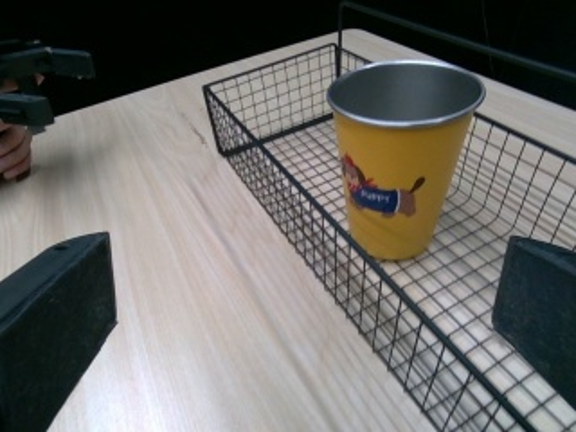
Input: Give me the range from the camera to the cup at (400, 152). Give it in centimetres. Number only.
Output: 20.9
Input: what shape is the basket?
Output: it's a long rectangle with low, open-topped sides.
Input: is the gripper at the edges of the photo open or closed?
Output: it's open, with its two jaws spread wide apart.
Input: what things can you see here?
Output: yellow metal cup, black wire basket, wooden table, gripper jaws, part of a hand
